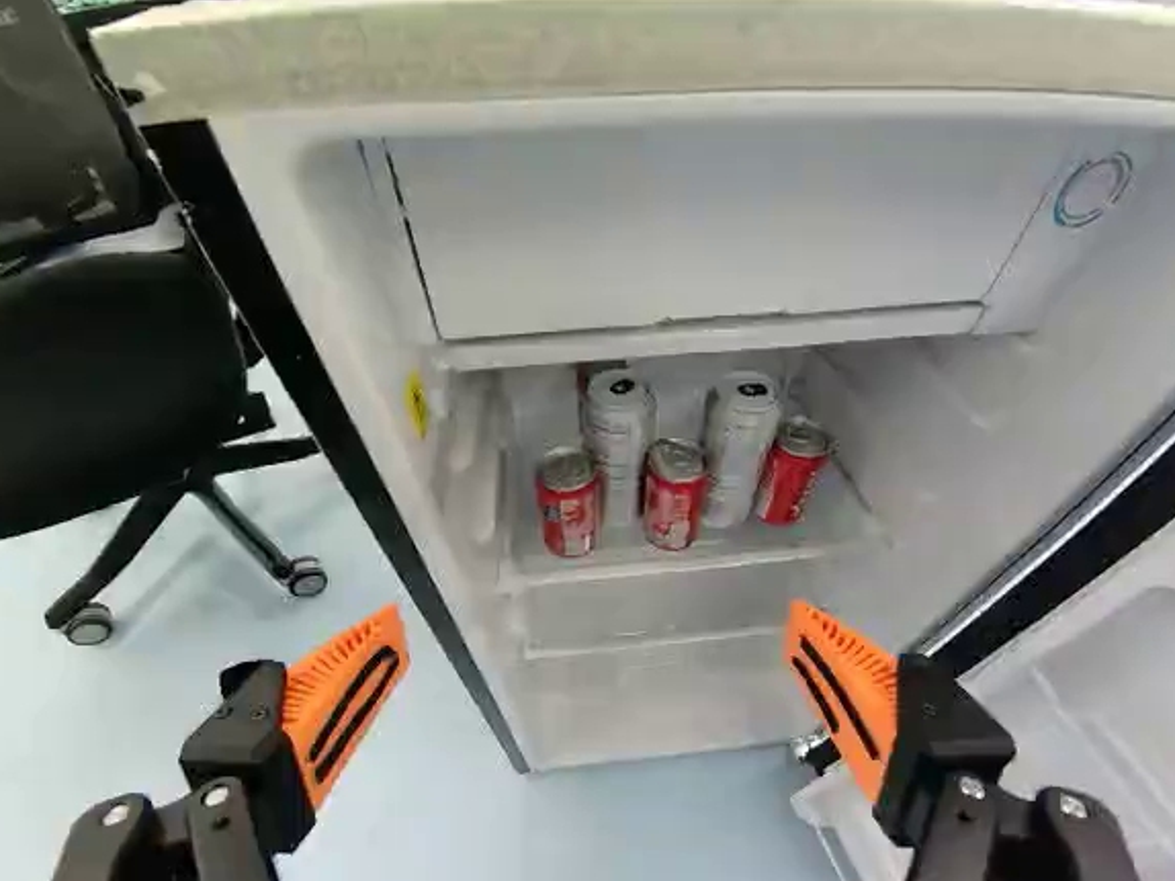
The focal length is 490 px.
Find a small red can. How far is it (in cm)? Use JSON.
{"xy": [674, 464], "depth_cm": 43.1}
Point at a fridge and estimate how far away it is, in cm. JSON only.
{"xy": [979, 283], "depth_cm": 28.7}
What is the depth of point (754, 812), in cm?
66.7
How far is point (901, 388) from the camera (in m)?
0.453
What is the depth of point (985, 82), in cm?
14.2
